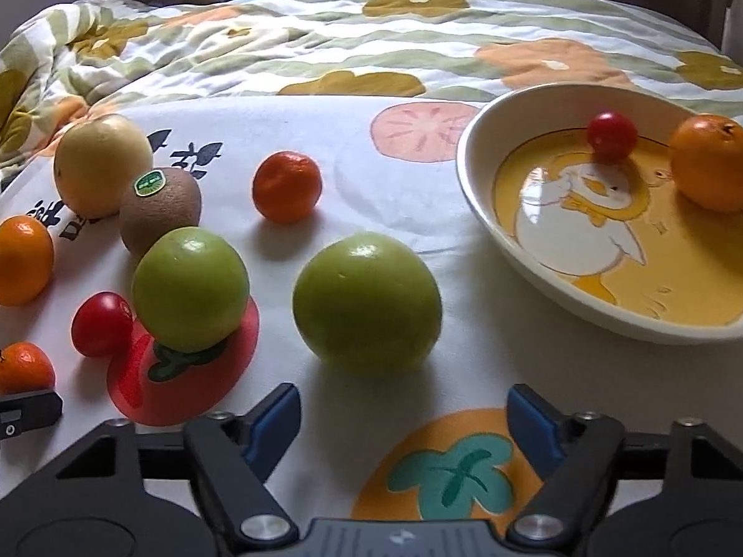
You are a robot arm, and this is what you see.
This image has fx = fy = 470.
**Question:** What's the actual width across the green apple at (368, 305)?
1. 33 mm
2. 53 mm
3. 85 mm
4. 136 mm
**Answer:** 2

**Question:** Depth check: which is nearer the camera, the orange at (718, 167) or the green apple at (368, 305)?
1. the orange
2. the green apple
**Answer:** 2

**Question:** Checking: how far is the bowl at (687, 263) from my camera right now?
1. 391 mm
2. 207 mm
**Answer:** 2

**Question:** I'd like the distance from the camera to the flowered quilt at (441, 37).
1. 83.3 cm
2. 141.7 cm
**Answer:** 1

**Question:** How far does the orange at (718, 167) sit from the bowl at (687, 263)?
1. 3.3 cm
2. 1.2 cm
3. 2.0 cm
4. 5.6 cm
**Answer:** 4

